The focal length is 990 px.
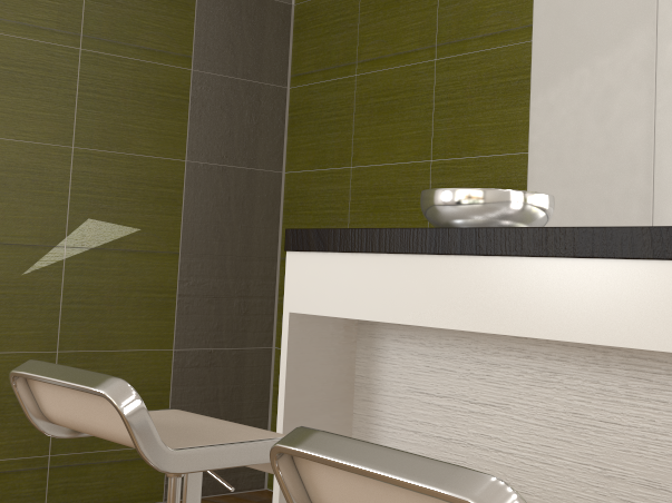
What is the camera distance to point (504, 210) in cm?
214

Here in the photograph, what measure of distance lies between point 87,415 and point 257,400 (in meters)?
3.00

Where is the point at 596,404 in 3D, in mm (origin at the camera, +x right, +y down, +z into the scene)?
(493, 289, 1864)

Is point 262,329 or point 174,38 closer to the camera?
point 174,38

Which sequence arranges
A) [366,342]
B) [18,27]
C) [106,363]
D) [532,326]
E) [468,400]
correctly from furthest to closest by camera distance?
1. [106,363]
2. [18,27]
3. [366,342]
4. [468,400]
5. [532,326]

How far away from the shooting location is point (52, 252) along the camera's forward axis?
4.11 meters

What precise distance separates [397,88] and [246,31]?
35.9 inches

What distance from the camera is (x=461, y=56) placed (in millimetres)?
3835

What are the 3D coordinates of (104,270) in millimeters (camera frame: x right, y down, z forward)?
(-971, 78, 4245)

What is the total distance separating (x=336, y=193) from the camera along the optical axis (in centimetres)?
445

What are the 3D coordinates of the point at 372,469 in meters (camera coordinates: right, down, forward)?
(0.04, 0.22, 1.04)

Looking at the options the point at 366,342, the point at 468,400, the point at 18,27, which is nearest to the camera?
the point at 468,400

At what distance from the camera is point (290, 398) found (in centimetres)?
234

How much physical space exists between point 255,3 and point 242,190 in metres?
0.90

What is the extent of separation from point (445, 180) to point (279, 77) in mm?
1257

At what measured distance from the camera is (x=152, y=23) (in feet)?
14.3

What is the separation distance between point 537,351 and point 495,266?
27 cm

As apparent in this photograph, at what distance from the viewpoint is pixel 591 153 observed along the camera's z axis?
130 inches

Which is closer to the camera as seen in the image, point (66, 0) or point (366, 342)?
point (366, 342)

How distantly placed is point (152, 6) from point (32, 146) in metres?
0.83

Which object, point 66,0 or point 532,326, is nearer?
point 532,326

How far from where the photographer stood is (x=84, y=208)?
4.18 metres

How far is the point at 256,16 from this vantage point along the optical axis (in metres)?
4.67
